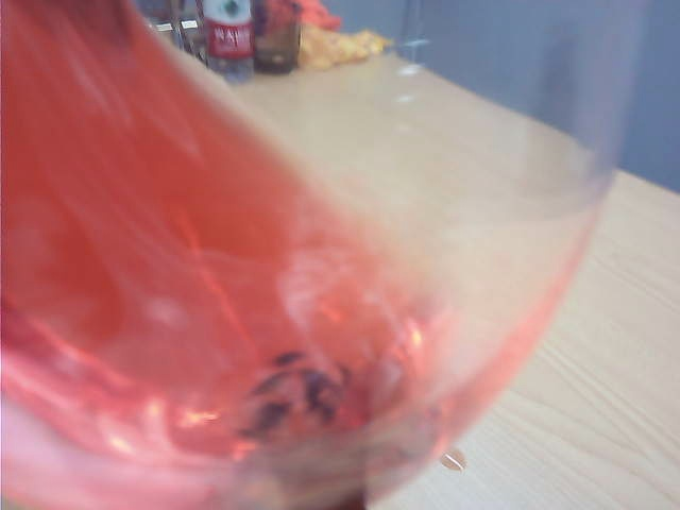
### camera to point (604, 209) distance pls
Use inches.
19 inches

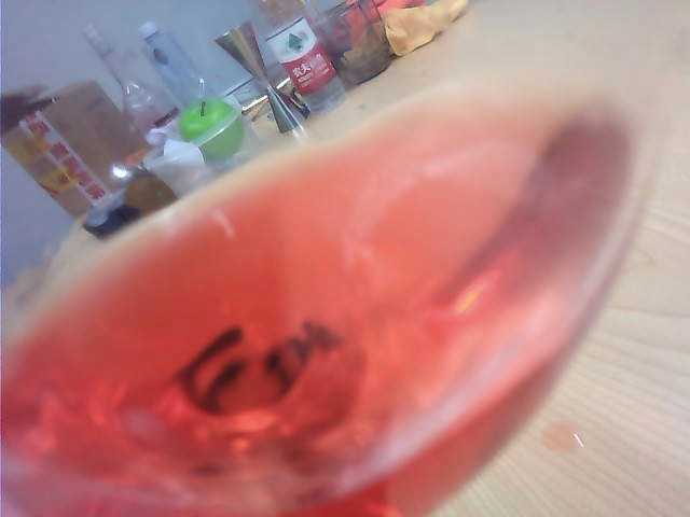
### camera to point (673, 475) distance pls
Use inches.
6 inches

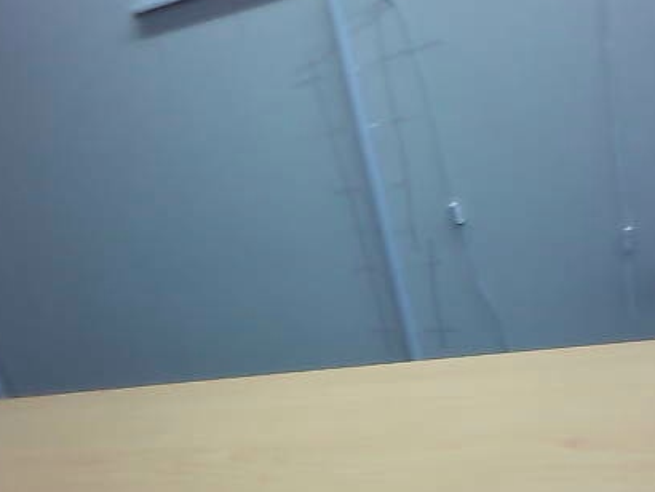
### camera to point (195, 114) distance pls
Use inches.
81 inches

